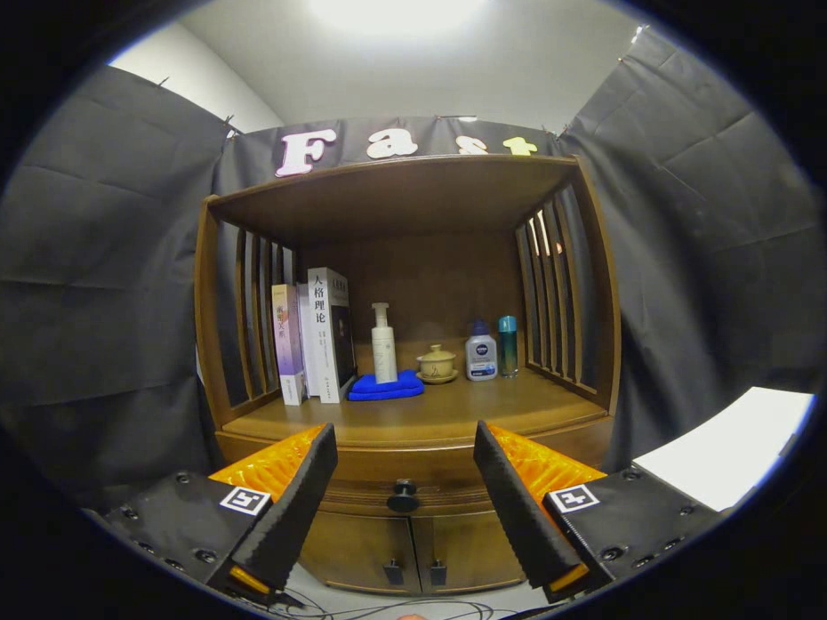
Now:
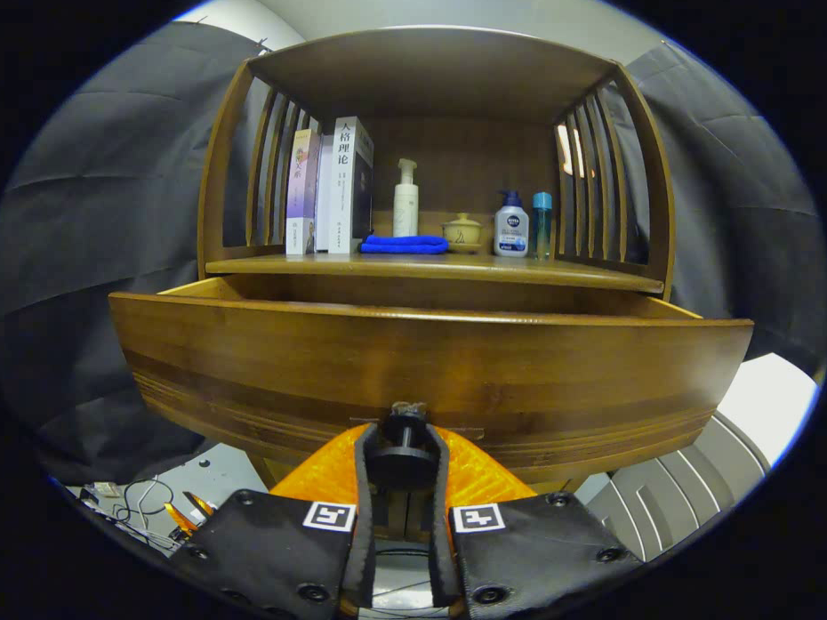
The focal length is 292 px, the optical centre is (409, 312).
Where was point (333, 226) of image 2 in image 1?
[321, 381]
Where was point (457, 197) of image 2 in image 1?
[429, 316]
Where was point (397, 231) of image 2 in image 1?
[379, 373]
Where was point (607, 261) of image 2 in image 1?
[566, 378]
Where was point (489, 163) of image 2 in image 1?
[456, 283]
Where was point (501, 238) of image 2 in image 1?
[472, 366]
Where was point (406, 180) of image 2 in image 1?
[381, 322]
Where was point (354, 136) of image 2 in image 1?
[327, 290]
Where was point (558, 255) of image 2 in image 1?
[527, 365]
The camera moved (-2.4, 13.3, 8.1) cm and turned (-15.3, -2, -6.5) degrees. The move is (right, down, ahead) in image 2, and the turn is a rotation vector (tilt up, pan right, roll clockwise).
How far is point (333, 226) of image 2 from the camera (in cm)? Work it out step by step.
In image 1: (321, 381)
Lens distortion: too large to triangulate
Depth ≈ 41.0 cm
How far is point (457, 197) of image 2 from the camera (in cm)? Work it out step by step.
In image 1: (429, 316)
Lens distortion: too large to triangulate
Depth ≈ 55.4 cm
